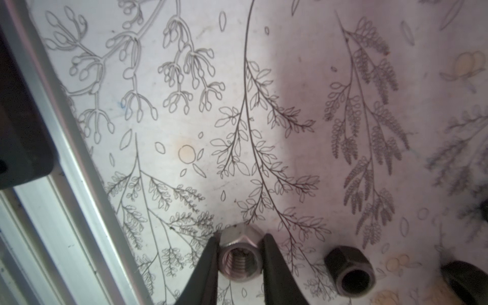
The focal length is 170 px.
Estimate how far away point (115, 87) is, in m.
0.081
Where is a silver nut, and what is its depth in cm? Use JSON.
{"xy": [239, 256], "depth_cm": 9.6}
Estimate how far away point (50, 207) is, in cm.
9.4
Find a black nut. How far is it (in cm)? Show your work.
Location: (348, 265)
Edge pixels: (332, 279), (369, 262)
Span in pixels = sqrt((369 - 332)**2 + (279 - 262)**2) = 41 px
Actual span ~ 2.0 cm
Distance = focal length * actual span / span in pixels = 170 * 2.0 / 41 = 8.3 cm
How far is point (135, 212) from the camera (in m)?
0.095
